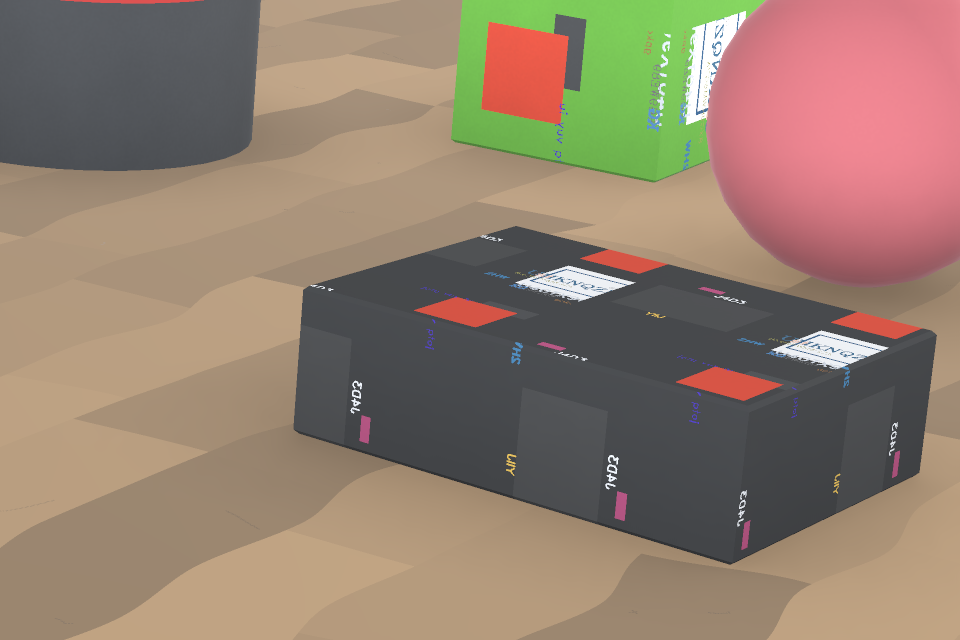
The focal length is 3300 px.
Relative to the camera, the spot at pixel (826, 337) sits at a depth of 586 millimetres.
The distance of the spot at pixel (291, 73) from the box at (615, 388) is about 356 millimetres.
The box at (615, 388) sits 556 millimetres from the camera.
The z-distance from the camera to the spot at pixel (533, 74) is 817 millimetres.
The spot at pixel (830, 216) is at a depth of 698 millimetres.
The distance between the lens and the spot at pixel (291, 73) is 896 millimetres.
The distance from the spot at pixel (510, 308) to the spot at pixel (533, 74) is 237 millimetres.
